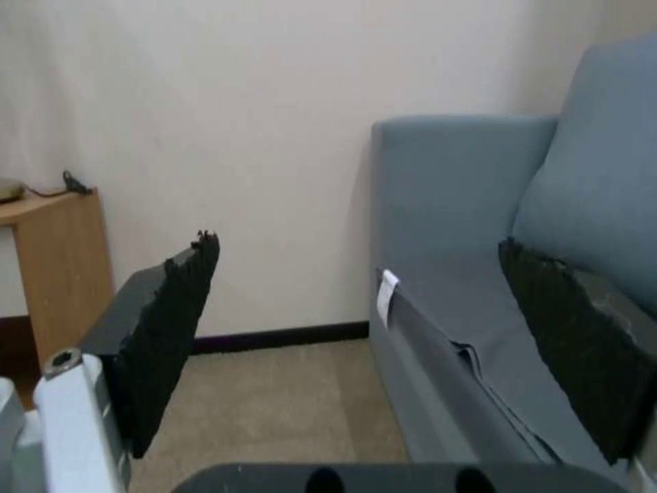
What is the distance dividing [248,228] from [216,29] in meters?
0.449

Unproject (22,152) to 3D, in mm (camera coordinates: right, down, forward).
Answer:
(-877, -204, 945)

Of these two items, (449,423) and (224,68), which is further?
(224,68)

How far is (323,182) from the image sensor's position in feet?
3.555

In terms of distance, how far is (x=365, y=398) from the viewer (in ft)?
3.111

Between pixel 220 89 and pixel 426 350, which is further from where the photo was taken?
pixel 220 89

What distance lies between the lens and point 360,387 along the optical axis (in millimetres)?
986

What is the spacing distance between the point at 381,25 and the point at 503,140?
0.446 metres

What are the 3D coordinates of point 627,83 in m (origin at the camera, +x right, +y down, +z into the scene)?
(0.669, -0.277, 0.742)

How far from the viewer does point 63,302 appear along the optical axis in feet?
2.636

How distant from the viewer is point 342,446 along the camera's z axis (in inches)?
31.86

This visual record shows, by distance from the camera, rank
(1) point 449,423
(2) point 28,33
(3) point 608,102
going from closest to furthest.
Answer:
(1) point 449,423 → (3) point 608,102 → (2) point 28,33

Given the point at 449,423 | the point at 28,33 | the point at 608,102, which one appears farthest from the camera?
the point at 28,33

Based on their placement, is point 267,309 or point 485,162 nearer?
point 485,162

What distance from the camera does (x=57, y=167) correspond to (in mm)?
965

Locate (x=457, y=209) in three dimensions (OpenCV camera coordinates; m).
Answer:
(0.375, -0.083, 0.968)

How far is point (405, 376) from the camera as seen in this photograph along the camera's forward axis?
71.7cm

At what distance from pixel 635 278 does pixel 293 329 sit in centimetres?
90.0

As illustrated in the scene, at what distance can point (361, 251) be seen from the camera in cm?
114.4

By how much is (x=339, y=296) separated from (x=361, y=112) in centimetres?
46.6

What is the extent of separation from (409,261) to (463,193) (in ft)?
0.806

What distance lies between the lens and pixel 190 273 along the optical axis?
0.347 ft

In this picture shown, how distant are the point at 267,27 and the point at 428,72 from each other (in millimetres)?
511
